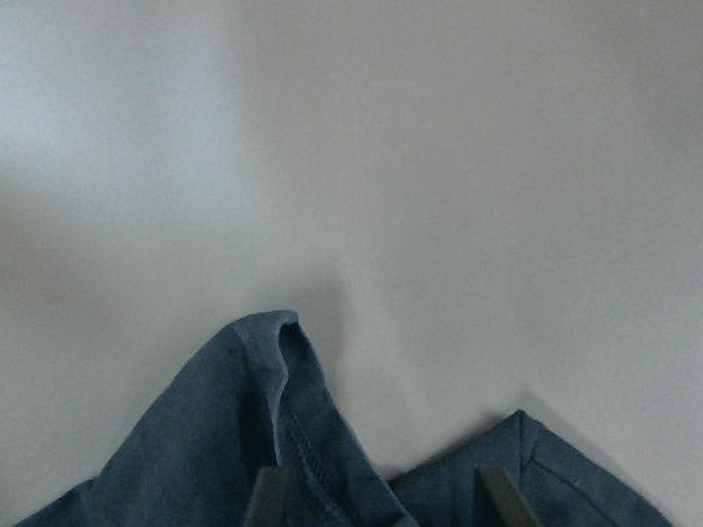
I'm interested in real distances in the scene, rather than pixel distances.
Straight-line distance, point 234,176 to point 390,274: 88 millimetres.
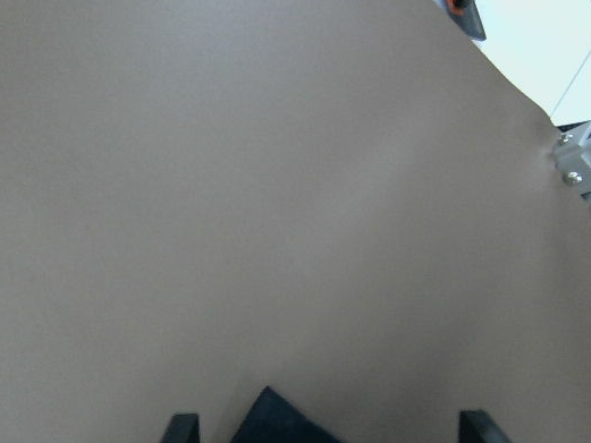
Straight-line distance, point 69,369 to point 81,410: 17 millimetres.
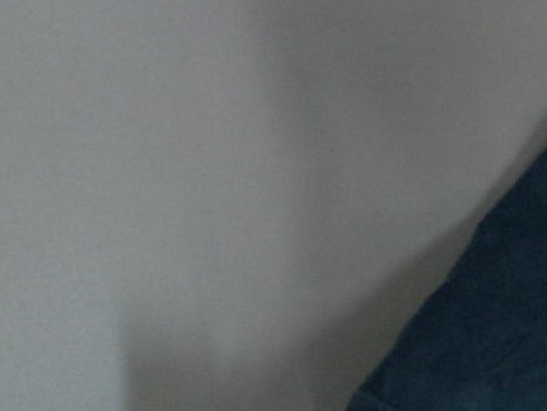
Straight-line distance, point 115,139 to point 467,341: 116 millimetres.
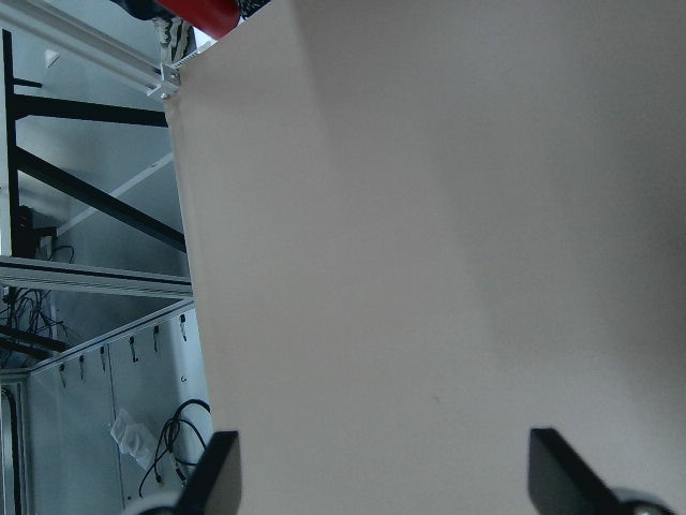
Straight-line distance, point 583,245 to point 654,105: 111 millimetres.
